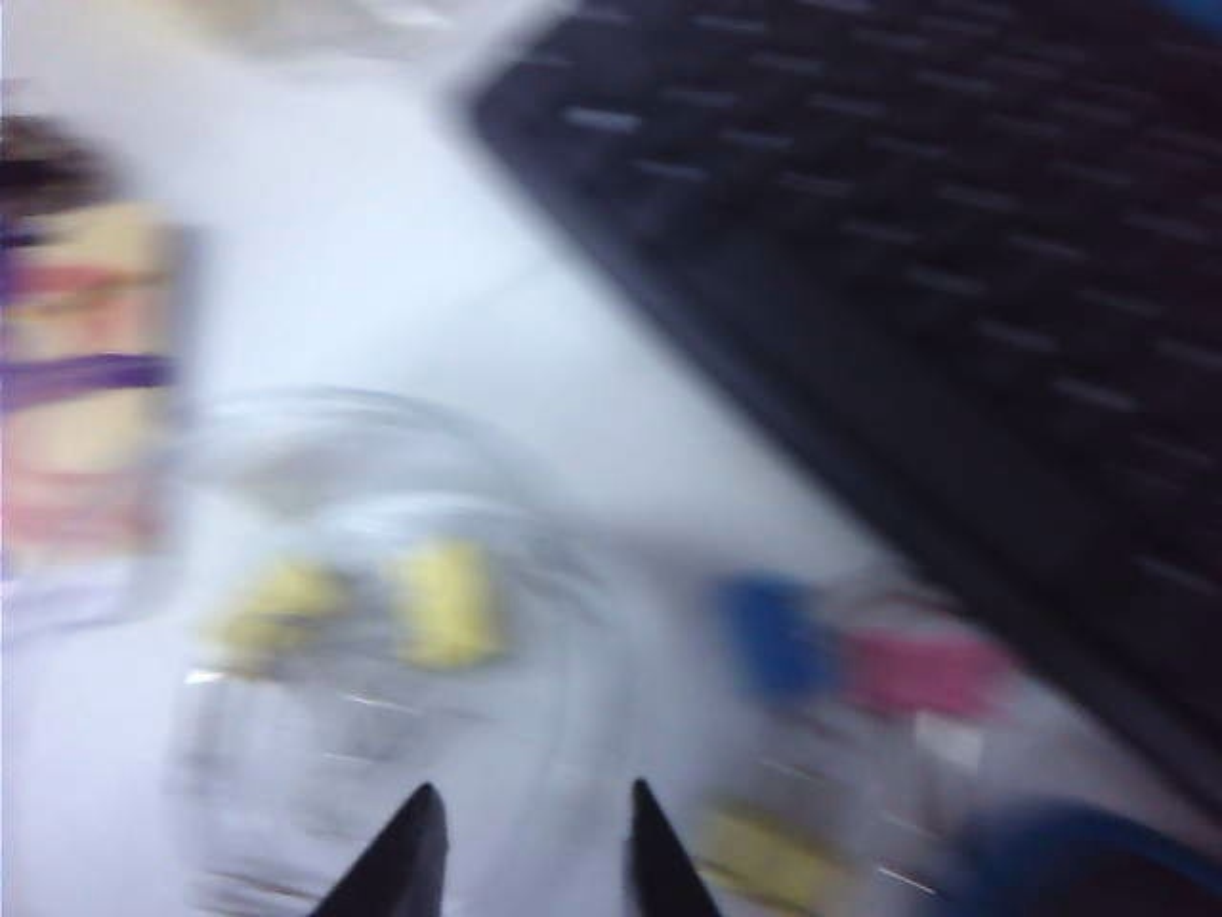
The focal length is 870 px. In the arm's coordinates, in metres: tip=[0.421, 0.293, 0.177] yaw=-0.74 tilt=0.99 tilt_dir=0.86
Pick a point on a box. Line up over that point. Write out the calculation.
Box: at (382, 631)
Where the gripper would land: (601, 825)
Gap right in the picture ≈ -0.049 m
Gap up in the picture ≈ 0.038 m
Picture right, in the arm's axes = (cos(yaw), sin(yaw)) = (cos(-0.74), sin(-0.74)) = (0.738, -0.674)
Picture up, in the arm's axes = (-sin(yaw), cos(yaw)) = (0.674, 0.738)
Move = gap right * picture right + gap up * picture up = -0.049 * (0.738, -0.674) + 0.038 * (0.674, 0.738) = (-0.011, 0.061) m
Target = tip + move = (0.421, 0.293) + (-0.011, 0.061) = (0.410, 0.354) m
Distance to move = sqrt((-0.011)^2 + 0.061^2) = 0.062 m
Lined up already (within 0.02 m)? 0.062 >= 0.02, so no
